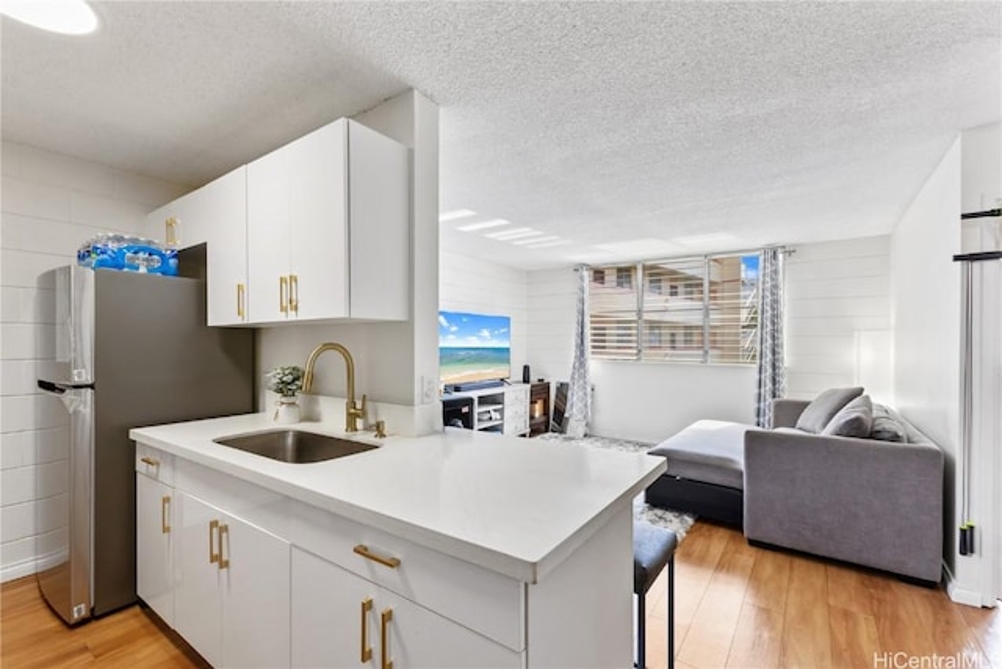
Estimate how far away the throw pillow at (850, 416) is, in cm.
258.6
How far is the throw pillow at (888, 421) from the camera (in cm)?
256.4
